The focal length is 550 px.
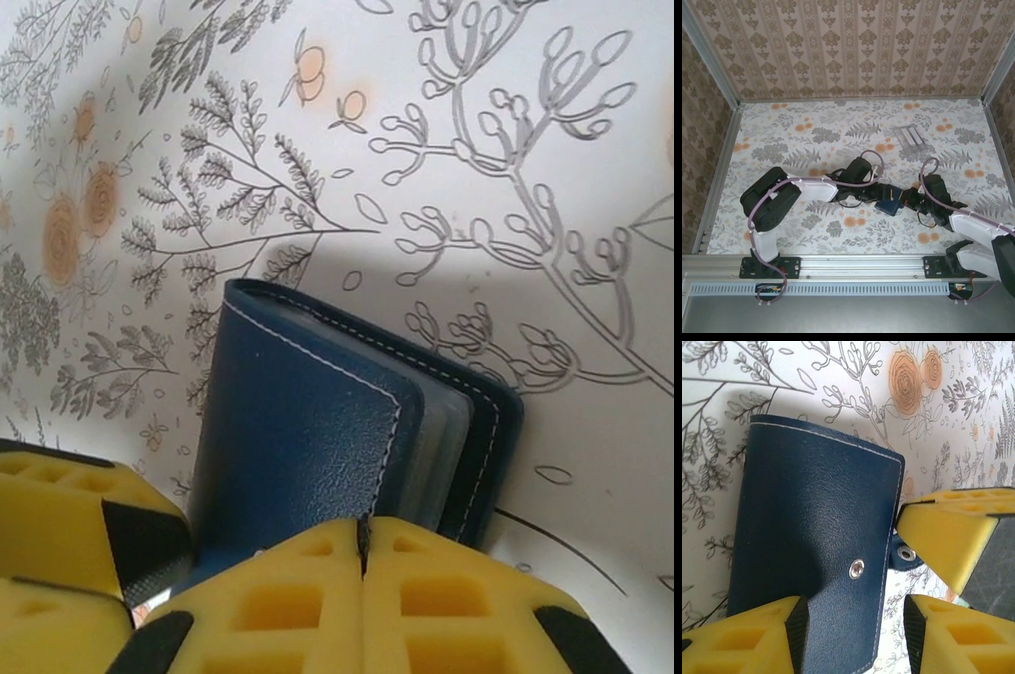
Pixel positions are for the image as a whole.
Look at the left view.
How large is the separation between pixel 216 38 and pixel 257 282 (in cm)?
8.3

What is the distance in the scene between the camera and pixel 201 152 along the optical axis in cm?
17.3

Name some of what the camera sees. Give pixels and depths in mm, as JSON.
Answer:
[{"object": "holder", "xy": [304, 420], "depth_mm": 106}]

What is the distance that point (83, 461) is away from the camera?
0.158 m

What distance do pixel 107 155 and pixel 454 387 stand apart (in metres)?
0.177

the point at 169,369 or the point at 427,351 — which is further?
the point at 169,369

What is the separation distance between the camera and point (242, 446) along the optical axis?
0.400 feet

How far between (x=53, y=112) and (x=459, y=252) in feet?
0.732

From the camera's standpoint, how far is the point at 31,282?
27.3 cm

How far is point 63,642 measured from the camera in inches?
3.54

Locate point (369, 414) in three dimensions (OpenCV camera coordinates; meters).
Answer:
(0.006, 0.013, 0.094)

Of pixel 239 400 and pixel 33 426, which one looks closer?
pixel 239 400

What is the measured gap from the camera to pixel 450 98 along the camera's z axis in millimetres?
112

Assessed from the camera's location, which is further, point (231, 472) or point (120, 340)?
point (120, 340)

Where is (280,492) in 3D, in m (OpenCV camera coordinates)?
(-0.012, 0.032, 0.112)

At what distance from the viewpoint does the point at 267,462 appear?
11.5 cm

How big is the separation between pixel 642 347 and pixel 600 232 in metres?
0.021

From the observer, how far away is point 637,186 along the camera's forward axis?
3.48 inches
